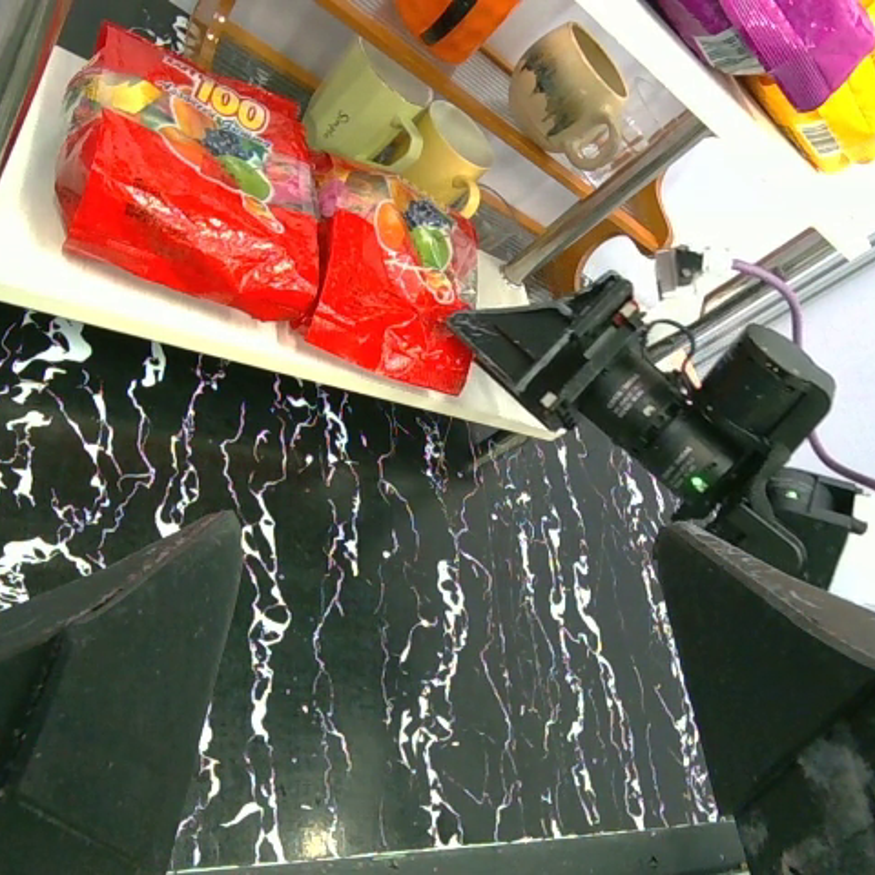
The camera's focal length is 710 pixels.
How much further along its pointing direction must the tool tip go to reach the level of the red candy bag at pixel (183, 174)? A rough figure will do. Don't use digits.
two hundred seventy-five millimetres
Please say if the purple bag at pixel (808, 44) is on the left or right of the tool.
right
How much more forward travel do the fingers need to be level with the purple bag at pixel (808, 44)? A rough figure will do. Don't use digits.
two hundred fifty-six millimetres
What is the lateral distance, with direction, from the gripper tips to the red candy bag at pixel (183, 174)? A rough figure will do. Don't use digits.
one hundred fifty-one millimetres left
